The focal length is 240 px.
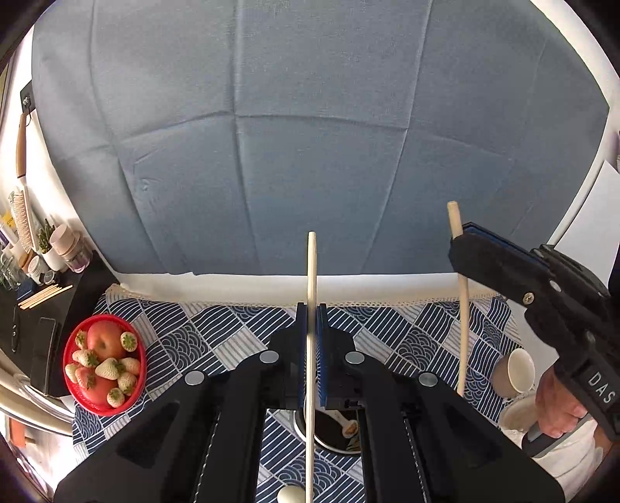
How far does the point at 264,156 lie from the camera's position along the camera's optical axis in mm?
274

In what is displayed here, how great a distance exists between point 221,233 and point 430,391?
36.8 centimetres

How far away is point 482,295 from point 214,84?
665 mm

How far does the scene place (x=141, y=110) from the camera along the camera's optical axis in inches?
7.97

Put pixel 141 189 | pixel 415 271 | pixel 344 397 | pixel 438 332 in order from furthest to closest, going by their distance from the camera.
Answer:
pixel 415 271 > pixel 438 332 > pixel 141 189 > pixel 344 397

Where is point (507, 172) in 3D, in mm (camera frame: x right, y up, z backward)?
(338, 135, -285)

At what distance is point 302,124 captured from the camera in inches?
9.71

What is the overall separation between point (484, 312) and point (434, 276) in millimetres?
157

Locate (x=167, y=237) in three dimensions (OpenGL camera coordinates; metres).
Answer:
(-0.251, 0.025, -0.370)

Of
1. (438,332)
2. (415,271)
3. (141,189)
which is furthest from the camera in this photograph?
(415,271)

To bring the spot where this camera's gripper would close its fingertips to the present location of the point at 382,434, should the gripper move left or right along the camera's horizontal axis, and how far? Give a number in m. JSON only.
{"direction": "right", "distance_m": 0.019}

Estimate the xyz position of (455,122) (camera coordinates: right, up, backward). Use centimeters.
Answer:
(19.2, 17.0, -23.7)

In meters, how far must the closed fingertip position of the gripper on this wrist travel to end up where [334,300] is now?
0.338

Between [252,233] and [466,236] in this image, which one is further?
[252,233]

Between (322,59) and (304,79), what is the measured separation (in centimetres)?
3.1

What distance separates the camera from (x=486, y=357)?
0.366m

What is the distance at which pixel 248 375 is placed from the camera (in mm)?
67

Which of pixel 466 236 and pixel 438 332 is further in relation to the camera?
pixel 438 332

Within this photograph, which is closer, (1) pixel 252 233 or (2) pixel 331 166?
(2) pixel 331 166

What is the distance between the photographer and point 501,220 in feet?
1.209

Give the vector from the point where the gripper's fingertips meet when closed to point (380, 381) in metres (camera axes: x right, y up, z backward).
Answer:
(0.023, -0.006, 0.066)

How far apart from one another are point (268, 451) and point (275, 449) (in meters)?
0.011

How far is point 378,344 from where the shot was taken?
393 mm

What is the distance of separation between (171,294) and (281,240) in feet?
0.903

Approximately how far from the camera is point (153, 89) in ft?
0.610

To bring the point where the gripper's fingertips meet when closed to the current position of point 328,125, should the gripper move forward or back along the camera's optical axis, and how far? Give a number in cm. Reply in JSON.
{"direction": "forward", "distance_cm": 11.8}

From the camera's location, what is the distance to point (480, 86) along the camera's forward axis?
0.192m
